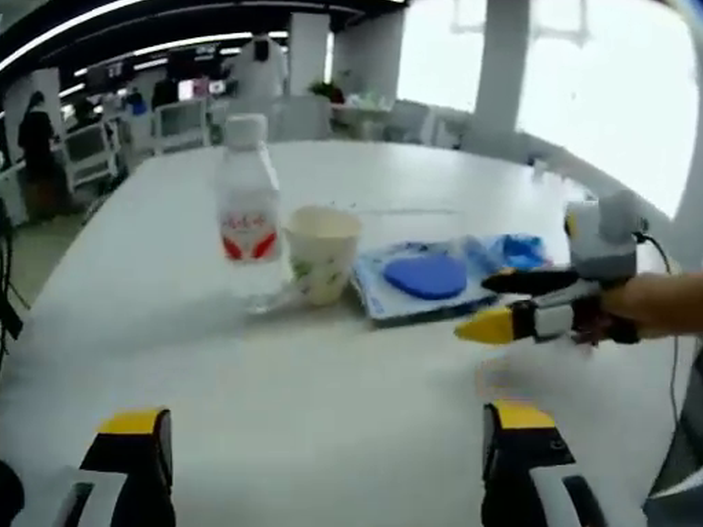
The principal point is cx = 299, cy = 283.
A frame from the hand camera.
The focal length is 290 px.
What are the camera-frame x, y, z coordinates of the small blue pouch, in millimeters? The axes are x right, y up, z backward. 314, 54, -377
Determine the 3D coordinates of the paper cup in the camera frame, defined as x right, y up, z backward, and express them in millimeters. 2, 27, -247
